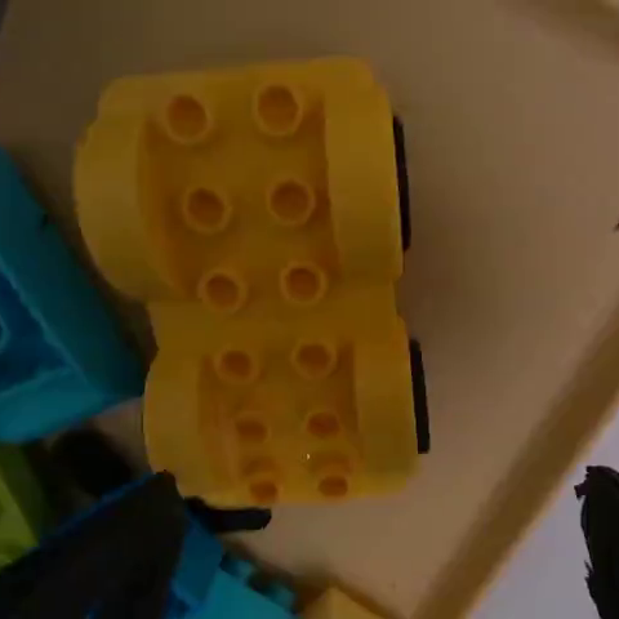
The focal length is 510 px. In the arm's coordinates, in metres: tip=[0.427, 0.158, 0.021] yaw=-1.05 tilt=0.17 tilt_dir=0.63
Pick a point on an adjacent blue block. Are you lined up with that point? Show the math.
Adjacent blue block: pixel (44, 360)
Where the gripper would land: (384, 463)
Offset right in the picture ≈ -0.072 m
Offset up in the picture ≈ 0.022 m
Picture right, in the arm's axes = (cos(yaw), sin(yaw)) = (cos(-1.05), sin(-1.05)) = (0.498, -0.867)
Picture up, in the arm's axes = (-sin(yaw), cos(yaw)) = (0.867, 0.498)
Move = offset right · picture right + offset up · picture up = -0.072 · (0.498, -0.867) + 0.022 · (0.867, 0.498) = (-0.017, 0.073) m
New position = tip + move = (0.427, 0.158) + (-0.017, 0.073) = (0.410, 0.231) m
Distance to move = √((-0.017)² + 0.073²) = 0.075 m
Lined up (within 0.02 m)? 0.075 ≥ 0.02, so no
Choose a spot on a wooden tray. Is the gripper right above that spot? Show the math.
Wooden tray: pixel (580, 151)
Where the gripper would land: (384, 463)
Offset right in the picture ≈ 0.044 m
Offset up in the picture ≈ 0.063 m
Picture right, in the arm's axes = (cos(yaw), sin(yaw)) = (cos(-1.05), sin(-1.05)) = (0.498, -0.867)
Picture up, in the arm's axes = (-sin(yaw), cos(yaw)) = (0.867, 0.498)
Move = offset right · picture right + offset up · picture up = 0.044 · (0.498, -0.867) + 0.063 · (0.867, 0.498) = (0.077, -0.007) m
New position = tip + move = (0.427, 0.158) + (0.077, -0.007) = (0.504, 0.151) m
Distance to move = √(0.077² + (-0.007)²) = 0.077 m
Lined up (within 0.02 m)? 0.077 ≥ 0.02, so no
